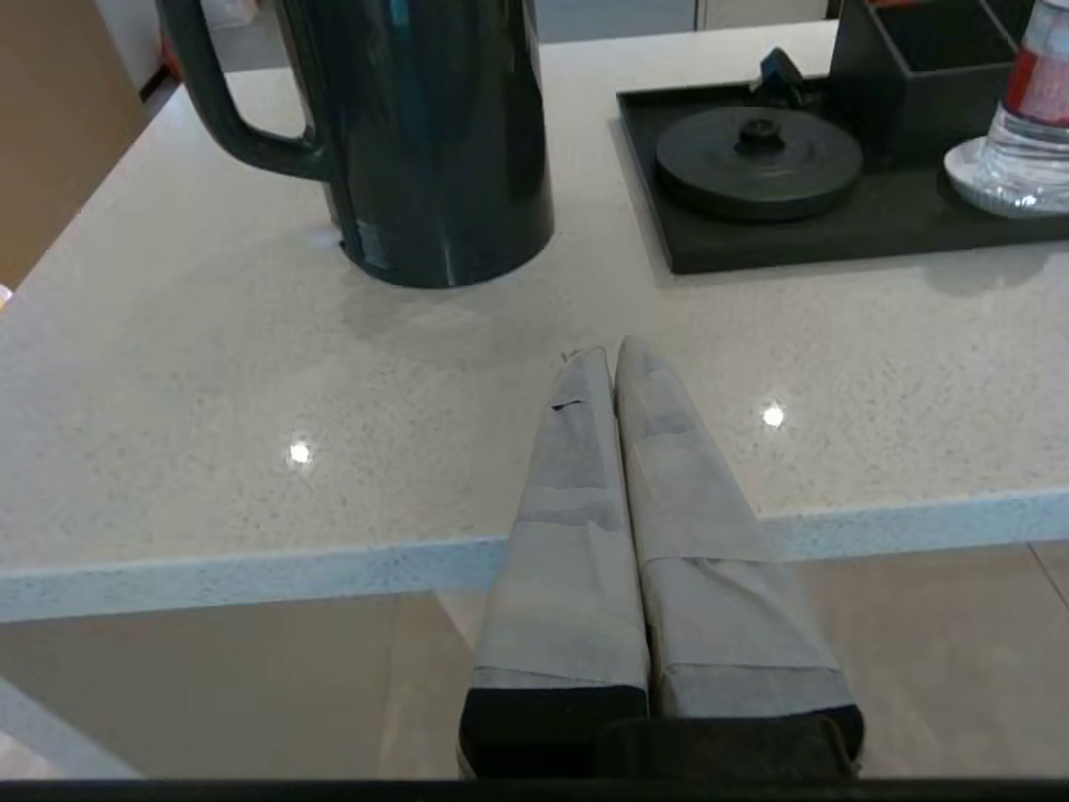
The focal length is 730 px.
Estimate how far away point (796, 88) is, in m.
0.57
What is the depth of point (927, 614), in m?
1.18
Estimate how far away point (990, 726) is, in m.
1.06
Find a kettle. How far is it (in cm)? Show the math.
Location: (433, 135)
Opposite edges: (218, 144), (546, 144)
Span in the image = 546 - 218 = 328 px
Real span ≈ 18.1 cm
Distance from the camera = focal length · real span / span in the image = 730 · 18.1 / 328 = 40.3 cm
